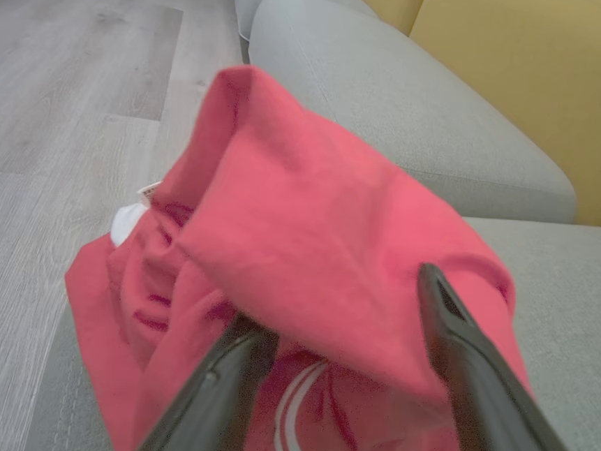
Query: Which sits further from the lens, the point at 73,354 or the point at 6,70?
Result: the point at 6,70
Query: How far off is the point at 488,163 from whoever took this picture?
Result: 573 millimeters
Query: is the point at 11,132 nearer to camera compared to the point at 197,43
(Y/N)
Result: Y
Query: Give the depth of the point at 414,68 relative to the camera.
Result: 835 millimeters
Query: How far away from the viewer does the point at 574,426 sit?
Result: 209 millimeters
Query: If you stretched a string from the point at 197,43 straight to the point at 73,354, how long would it be?
Result: 1674 millimeters
